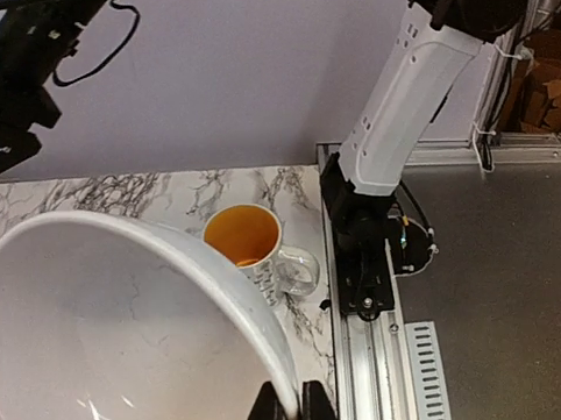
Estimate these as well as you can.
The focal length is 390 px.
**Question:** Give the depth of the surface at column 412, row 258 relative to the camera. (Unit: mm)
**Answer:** 517 millimetres.

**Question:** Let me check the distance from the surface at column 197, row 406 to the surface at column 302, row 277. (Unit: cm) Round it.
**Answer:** 31 centimetres.

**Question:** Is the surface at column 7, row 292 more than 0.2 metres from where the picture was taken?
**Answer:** No.

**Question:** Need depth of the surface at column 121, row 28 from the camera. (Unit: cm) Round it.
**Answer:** 49 centimetres.

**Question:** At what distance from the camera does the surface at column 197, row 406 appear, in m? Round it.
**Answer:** 0.13 metres.

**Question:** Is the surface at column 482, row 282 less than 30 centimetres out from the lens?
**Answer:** No.

